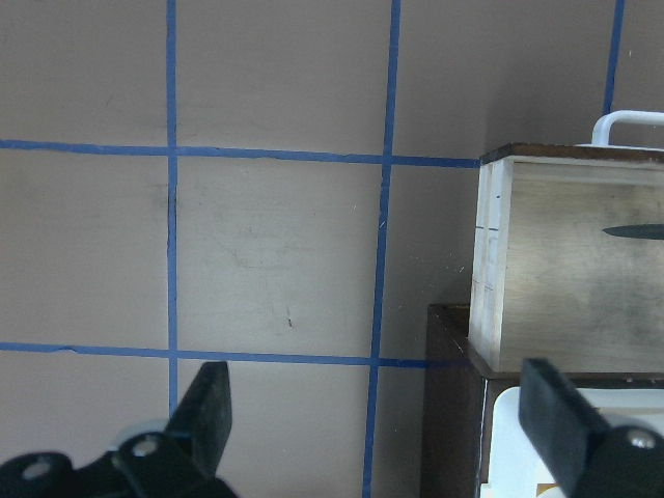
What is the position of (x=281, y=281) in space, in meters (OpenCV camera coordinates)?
(-0.068, 0.039, 0.562)

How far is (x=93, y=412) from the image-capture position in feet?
1.912

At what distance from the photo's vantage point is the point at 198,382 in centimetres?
12.9

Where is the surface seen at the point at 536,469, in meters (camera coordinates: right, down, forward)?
(0.134, 0.151, 0.329)

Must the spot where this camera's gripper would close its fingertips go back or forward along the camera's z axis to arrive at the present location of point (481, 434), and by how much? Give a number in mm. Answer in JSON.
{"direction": "forward", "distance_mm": 200}

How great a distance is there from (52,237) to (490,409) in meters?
0.498

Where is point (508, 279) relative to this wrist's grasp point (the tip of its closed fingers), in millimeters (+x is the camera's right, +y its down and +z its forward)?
(140, -10, 277)

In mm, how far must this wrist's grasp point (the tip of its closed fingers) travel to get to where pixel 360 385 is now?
439

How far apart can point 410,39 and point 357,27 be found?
2.31 inches

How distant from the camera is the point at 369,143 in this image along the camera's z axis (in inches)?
21.27

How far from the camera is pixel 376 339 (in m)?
0.572

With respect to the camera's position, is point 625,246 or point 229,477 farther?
point 229,477

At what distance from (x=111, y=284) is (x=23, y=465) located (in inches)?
20.16

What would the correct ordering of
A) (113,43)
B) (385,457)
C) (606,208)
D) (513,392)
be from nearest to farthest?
(513,392), (606,208), (113,43), (385,457)

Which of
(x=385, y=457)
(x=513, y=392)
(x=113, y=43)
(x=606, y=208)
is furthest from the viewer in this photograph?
(x=385, y=457)

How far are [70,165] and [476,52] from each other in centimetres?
46.7

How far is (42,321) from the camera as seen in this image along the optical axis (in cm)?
56.7

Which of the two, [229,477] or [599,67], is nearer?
[599,67]

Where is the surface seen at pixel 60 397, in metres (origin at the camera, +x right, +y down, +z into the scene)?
(-0.335, 0.180, 0.580)

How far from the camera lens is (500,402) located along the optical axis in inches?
13.88

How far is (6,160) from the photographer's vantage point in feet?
1.772

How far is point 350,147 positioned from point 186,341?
29.5 cm

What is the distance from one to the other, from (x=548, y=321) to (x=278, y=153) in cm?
32.6

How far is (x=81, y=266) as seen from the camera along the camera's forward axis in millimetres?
558

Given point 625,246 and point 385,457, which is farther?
point 385,457

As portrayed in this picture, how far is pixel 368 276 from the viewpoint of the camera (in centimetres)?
56.2

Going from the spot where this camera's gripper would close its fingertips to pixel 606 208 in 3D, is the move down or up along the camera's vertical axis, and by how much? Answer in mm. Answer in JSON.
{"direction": "up", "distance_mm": 74}
